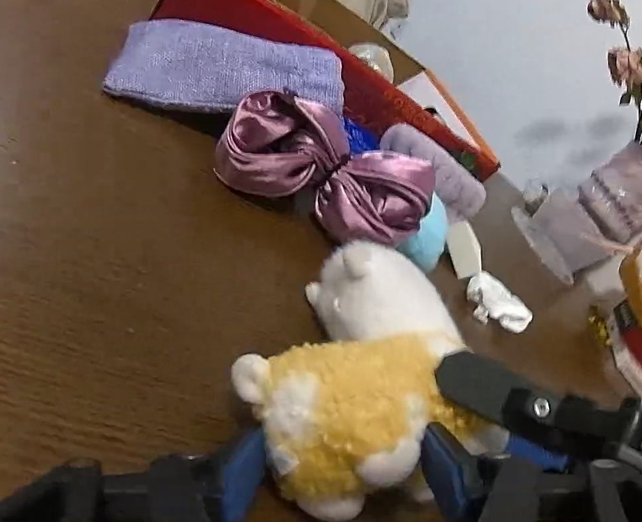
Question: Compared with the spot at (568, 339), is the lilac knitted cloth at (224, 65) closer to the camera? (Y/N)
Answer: Y

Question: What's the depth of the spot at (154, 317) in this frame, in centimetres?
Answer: 17.4

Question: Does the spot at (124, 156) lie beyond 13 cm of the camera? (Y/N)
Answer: Y

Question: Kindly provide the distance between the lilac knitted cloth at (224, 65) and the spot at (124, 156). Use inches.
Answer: 3.5

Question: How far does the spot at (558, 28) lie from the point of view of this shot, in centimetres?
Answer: 114.4

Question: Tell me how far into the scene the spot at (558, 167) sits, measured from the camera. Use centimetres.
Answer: 100.4

